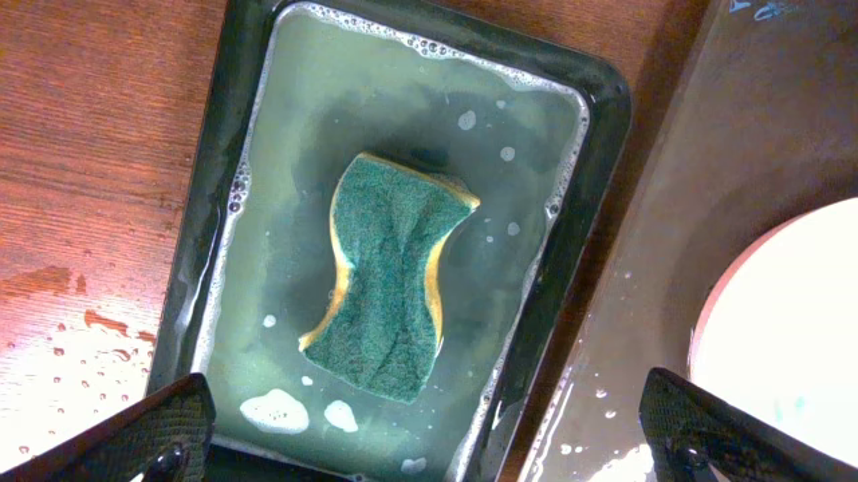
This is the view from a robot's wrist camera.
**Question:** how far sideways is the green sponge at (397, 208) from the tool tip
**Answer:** Left: 0.6 in

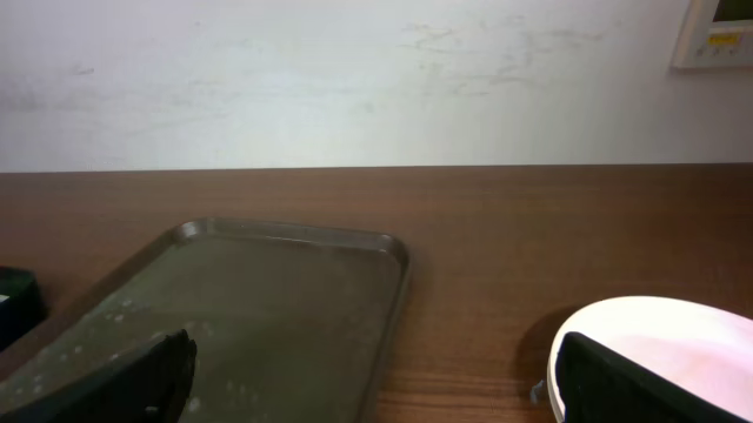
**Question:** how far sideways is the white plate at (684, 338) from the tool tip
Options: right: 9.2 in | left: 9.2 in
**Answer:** right: 9.2 in

